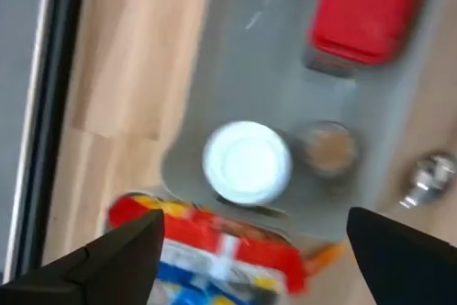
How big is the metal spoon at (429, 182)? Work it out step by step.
True size ≈ 4.7 cm
Edges: (420, 204), (443, 152)
Apparent size = √((443 − 420)² + (204 − 152)²) = 57 px
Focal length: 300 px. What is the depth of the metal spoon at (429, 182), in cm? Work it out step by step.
Distance = focal length × true size ÷ apparent size = 300 × 4.7 ÷ 57 = 24.7 cm
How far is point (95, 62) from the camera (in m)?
0.273
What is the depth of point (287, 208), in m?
0.269
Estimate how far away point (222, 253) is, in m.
0.155
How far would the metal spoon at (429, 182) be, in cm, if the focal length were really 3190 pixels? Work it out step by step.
Distance = focal length × true size ÷ apparent size = 3190 × 4.7 ÷ 57 = 263.0 cm
